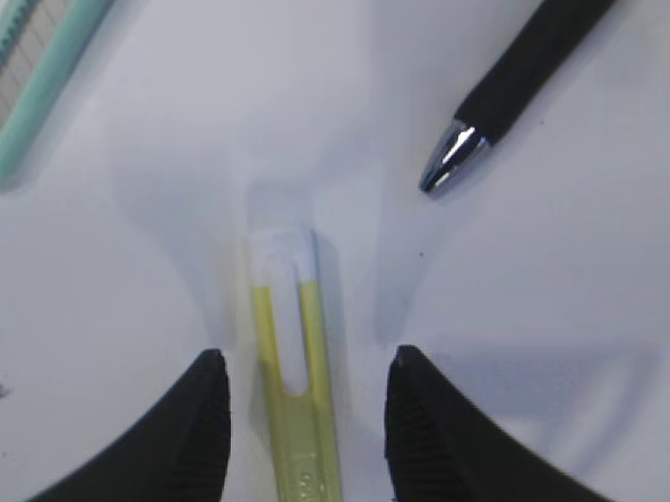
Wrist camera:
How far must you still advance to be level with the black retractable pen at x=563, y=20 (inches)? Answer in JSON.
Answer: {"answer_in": 0.8}
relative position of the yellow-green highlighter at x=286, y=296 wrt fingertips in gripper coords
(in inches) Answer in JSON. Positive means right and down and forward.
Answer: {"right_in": -0.1, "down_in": -0.6, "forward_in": 0.2}
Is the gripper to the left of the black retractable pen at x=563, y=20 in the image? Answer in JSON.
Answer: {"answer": true}
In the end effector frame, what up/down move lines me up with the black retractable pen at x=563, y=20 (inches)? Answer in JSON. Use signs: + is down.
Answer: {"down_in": -2.7}
